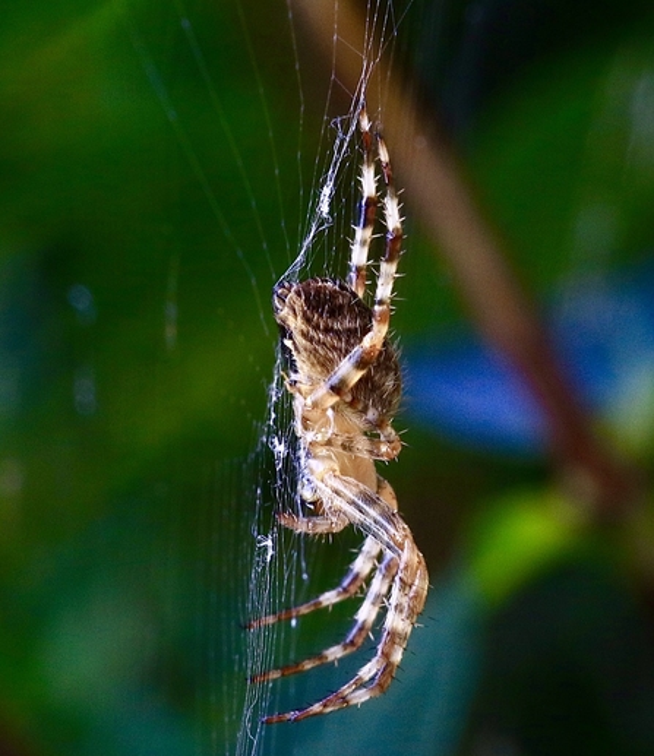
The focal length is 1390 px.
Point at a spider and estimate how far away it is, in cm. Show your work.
Position in the image: (353, 445)
Endpoints: (353, 704), (362, 107)
Apparent size = √((362 - 353)² + (704 - 107)²) = 597 px
Real size ≈ 3.5 cm
Distance from the camera = focal length · real size / apparent size = 1390 · 3.5 / 597 = 8.1 cm
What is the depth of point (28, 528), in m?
0.107
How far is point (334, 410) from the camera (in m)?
0.080
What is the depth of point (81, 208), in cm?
9.8
